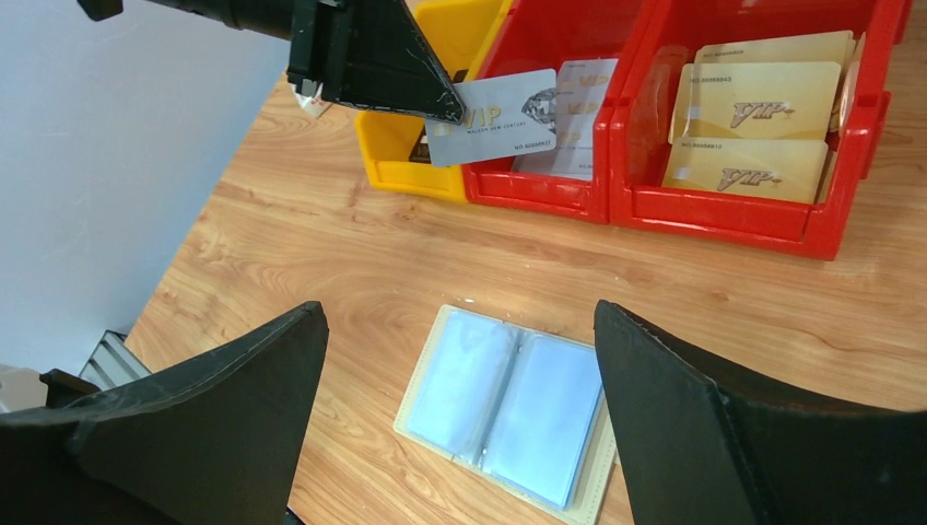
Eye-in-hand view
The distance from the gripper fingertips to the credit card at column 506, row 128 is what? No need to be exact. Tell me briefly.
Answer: 19 cm from the fingertips.
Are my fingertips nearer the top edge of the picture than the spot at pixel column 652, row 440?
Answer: Yes.
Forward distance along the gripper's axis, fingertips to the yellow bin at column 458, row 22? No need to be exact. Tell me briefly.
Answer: About 37 cm.
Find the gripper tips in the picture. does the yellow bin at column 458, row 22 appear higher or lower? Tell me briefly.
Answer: The yellow bin at column 458, row 22 is higher in the picture.
